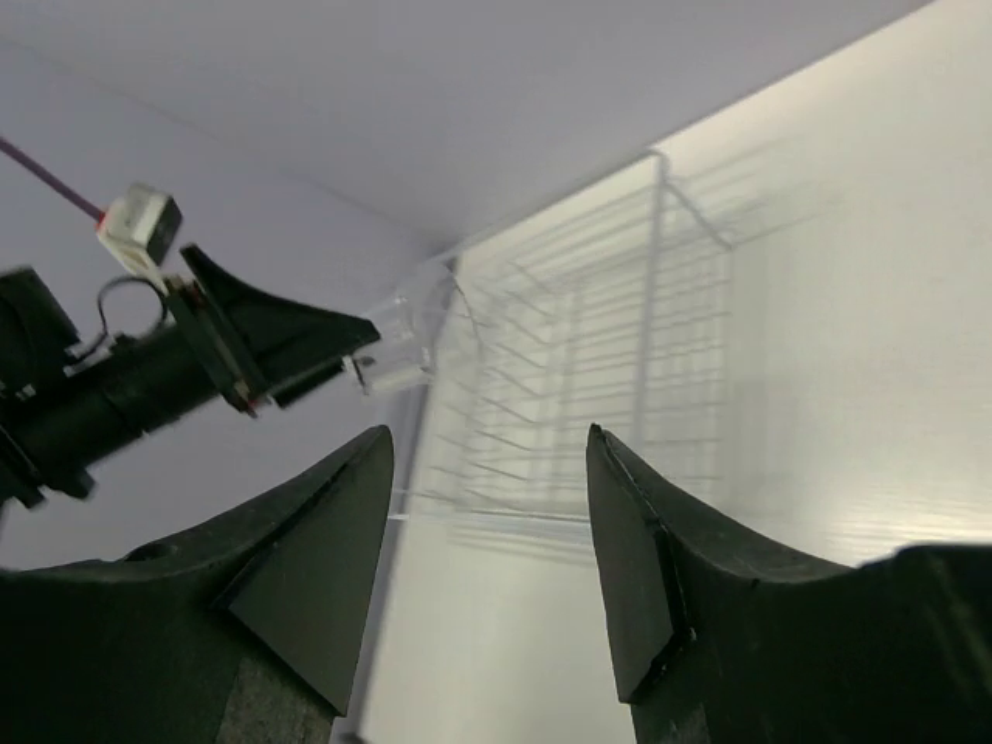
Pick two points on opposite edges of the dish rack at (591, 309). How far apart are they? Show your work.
Real size ~ 40.6 cm
Edges: (553, 538), (597, 184)
Size in pixels = sqrt((597 - 553)**2 + (538 - 184)**2) = 357 px
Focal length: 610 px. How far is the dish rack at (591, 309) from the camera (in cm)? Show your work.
Depth = focal length * real size / size in pixels = 610 * 40.6 / 357 = 69.4 cm
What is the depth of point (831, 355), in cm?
43.0
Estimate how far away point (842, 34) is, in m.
0.487
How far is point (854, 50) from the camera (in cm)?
49.1
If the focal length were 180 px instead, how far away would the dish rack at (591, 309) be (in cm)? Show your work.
Depth = focal length * real size / size in pixels = 180 * 40.6 / 357 = 20.5 cm
